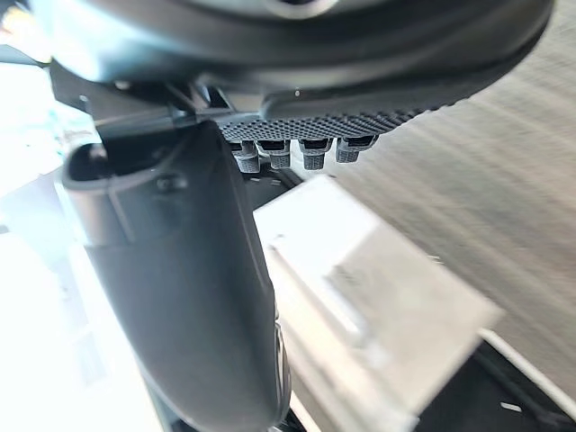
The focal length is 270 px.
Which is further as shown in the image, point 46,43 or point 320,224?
point 320,224

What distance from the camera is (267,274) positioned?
0.075 m

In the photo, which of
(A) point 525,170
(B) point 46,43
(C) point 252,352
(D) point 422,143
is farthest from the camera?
(D) point 422,143

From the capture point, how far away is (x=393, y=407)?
0.831ft

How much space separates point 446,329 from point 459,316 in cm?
2.6

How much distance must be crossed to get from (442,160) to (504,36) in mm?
752

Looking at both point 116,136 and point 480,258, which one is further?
point 480,258

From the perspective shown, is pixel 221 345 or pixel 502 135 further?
pixel 502 135

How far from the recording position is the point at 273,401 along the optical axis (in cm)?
7.6

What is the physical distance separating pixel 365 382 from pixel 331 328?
0.058 metres

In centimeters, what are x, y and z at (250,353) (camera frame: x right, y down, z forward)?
(-1.0, 3.2, 6.4)

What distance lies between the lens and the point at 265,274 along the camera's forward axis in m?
0.073

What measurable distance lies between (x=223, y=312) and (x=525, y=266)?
0.763 m

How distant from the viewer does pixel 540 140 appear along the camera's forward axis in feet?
1.748

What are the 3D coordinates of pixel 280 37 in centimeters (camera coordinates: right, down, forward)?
(-0.2, -2.8, 4.1)

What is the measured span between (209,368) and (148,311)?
0.020m

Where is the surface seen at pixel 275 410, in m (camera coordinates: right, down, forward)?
(-0.005, 0.055, 0.078)

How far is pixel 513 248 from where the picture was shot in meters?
0.611

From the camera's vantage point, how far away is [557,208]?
20.84 inches

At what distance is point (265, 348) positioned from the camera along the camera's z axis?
6.8 centimetres

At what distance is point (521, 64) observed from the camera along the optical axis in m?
0.523

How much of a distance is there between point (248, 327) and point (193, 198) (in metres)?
0.033

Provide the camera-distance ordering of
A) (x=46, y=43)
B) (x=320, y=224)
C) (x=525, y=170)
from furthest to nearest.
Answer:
(x=525, y=170) → (x=320, y=224) → (x=46, y=43)
